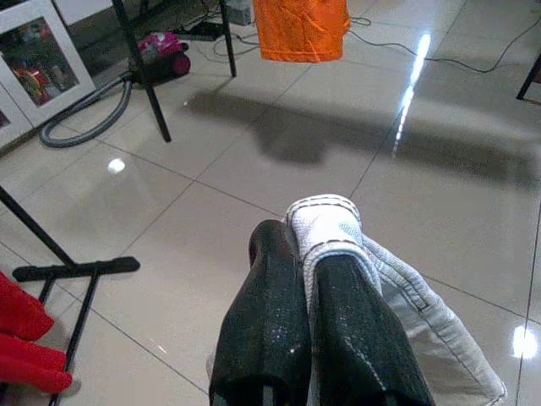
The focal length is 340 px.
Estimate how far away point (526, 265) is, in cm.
86.9
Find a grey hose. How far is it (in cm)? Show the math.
Position in the image: (55, 143)
Edges: (46, 145), (130, 91)
Apparent size = √((130 - 46)² + (145 - 91)²) = 100 px
Actual size ≈ 41.0 cm
Distance from the camera = focal length × actual size / apparent size = 340 × 41.0 / 100 = 139.4 cm
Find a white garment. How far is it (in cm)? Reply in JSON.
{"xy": [445, 337], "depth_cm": 11.1}
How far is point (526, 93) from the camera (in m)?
1.259
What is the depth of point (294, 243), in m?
0.088
